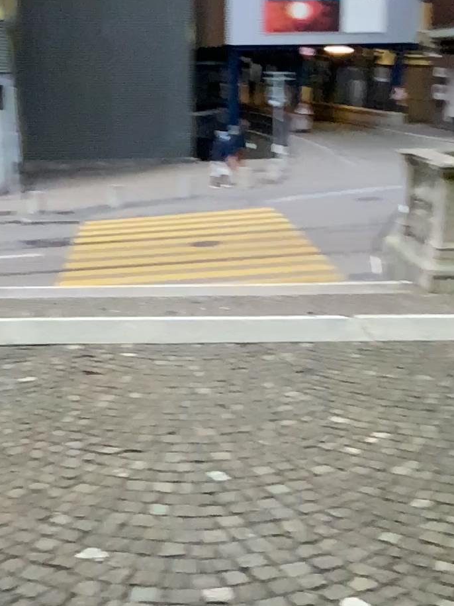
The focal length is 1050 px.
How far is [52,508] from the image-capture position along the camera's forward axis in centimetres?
376

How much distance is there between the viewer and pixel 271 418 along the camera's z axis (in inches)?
189

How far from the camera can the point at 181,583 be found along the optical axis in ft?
10.5

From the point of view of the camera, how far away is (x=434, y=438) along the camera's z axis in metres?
4.55

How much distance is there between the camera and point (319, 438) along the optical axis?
4.54m

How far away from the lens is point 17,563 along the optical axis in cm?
331
